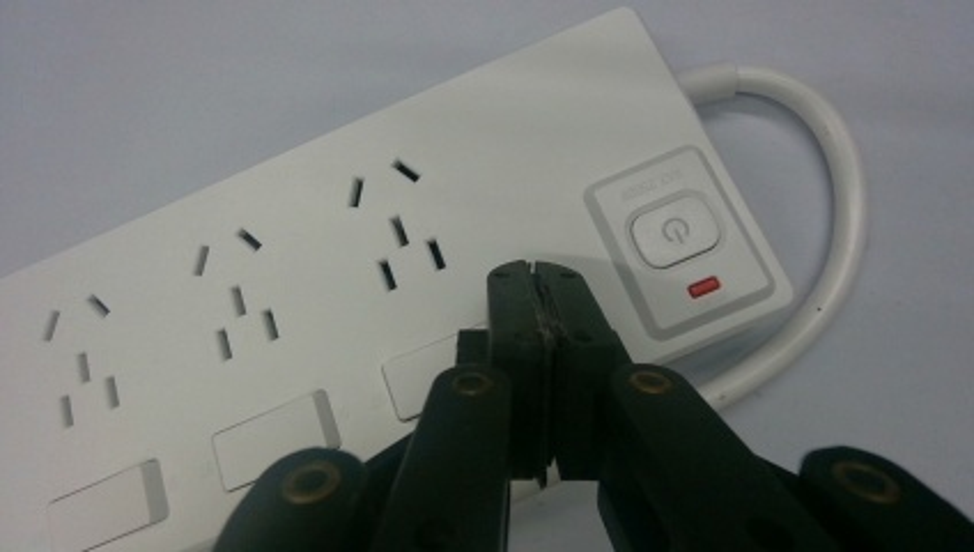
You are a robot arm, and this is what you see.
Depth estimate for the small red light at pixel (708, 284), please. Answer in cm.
10.7 centimetres
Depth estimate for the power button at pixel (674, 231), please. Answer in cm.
11.0 centimetres
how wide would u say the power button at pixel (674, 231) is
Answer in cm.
1.7 centimetres
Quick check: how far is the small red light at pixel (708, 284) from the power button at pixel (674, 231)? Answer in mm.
14 millimetres
